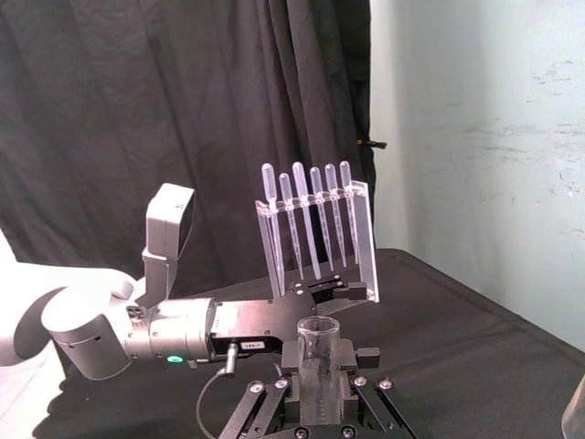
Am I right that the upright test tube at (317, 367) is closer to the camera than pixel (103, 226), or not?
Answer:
Yes.
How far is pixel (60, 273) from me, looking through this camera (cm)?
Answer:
Around 36.6 centimetres.
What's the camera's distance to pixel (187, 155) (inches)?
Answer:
The depth is 44.9 inches.
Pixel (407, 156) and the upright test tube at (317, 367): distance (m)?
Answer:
roughly 1.138 metres
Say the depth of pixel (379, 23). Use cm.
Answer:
Depth: 116.4 centimetres.
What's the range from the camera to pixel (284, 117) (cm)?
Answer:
It's about 98.5 centimetres away.
